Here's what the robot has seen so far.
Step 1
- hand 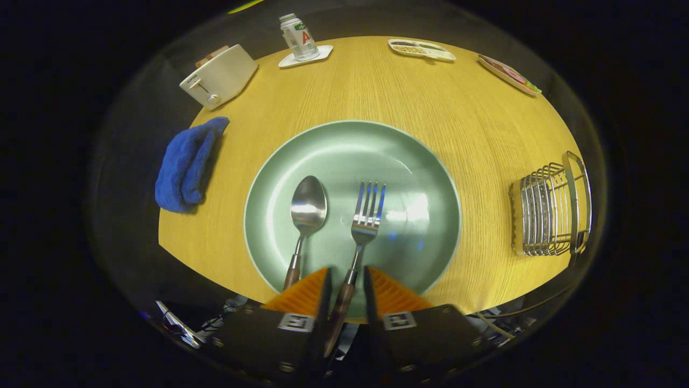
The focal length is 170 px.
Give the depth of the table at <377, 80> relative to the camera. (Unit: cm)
Roughly 22.4 centimetres.

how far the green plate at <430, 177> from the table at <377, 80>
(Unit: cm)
Roughly 21.9 centimetres.

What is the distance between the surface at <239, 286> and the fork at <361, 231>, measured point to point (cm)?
Roughly 17.8 centimetres.

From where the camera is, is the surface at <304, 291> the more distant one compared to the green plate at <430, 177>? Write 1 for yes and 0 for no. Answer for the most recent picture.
0

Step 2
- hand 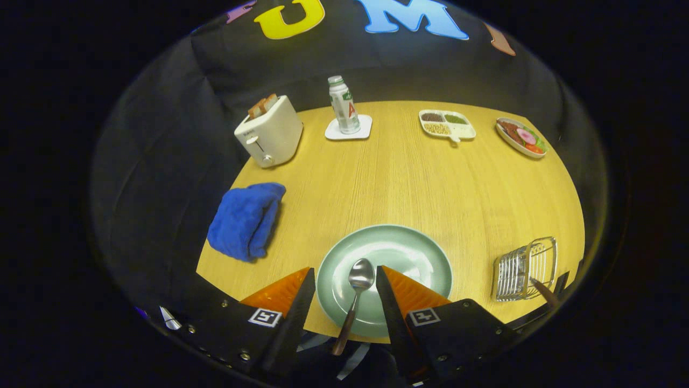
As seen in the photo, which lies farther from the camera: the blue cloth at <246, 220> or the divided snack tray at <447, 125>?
The divided snack tray.

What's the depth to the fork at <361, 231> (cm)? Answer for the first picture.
Roughly 15.4 centimetres.

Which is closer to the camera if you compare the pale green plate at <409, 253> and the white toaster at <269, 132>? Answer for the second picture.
The pale green plate.

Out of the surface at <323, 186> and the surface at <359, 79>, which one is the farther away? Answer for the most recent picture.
The surface at <359, 79>.

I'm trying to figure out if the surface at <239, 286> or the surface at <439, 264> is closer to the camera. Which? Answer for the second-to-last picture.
The surface at <439, 264>.

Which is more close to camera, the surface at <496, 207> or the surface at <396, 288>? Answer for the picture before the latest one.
The surface at <396, 288>.

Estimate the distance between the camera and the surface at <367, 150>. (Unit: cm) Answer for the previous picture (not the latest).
Roughly 17.4 centimetres.

